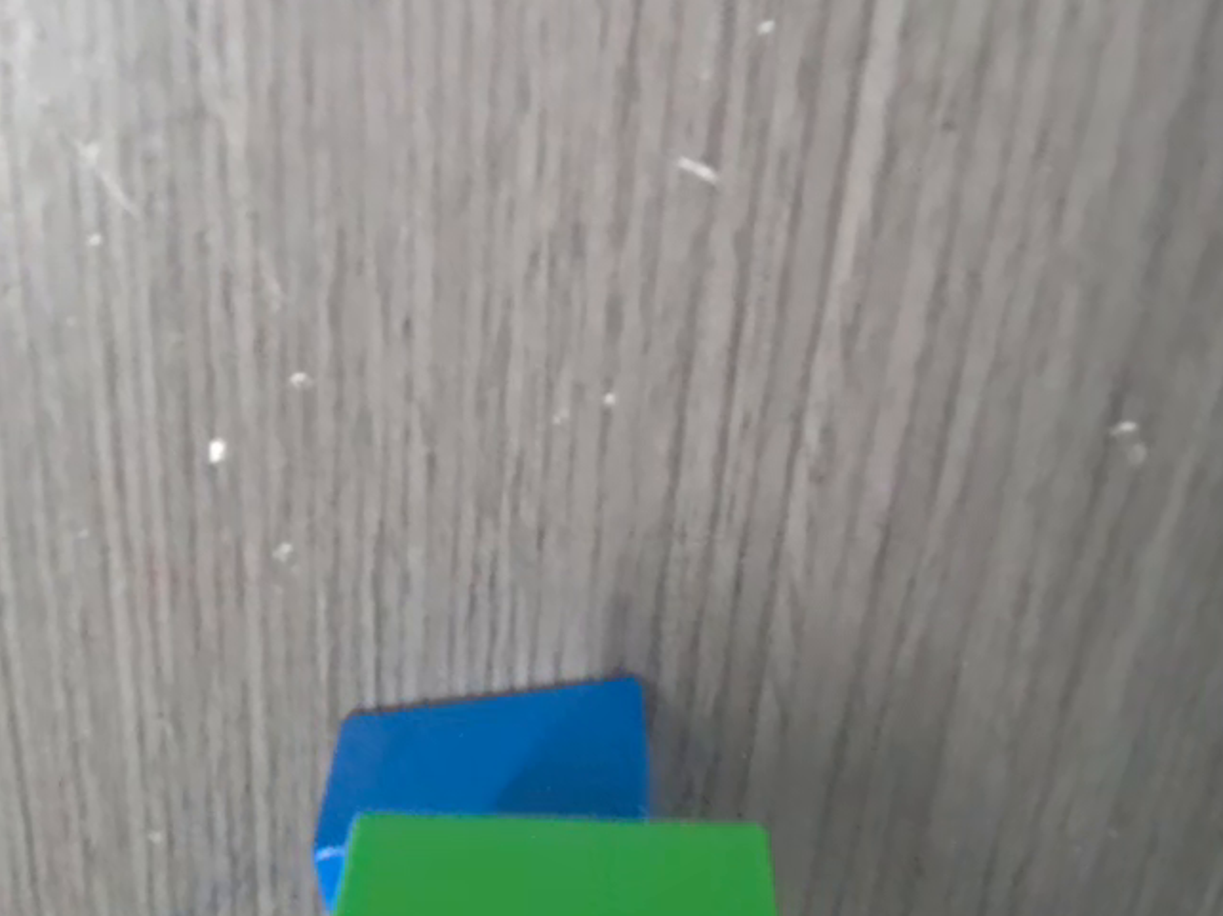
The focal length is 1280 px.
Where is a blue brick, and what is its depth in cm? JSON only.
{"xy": [541, 753], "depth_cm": 12.7}
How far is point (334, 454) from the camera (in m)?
0.123
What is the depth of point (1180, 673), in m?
0.132
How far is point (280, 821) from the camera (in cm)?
14.1
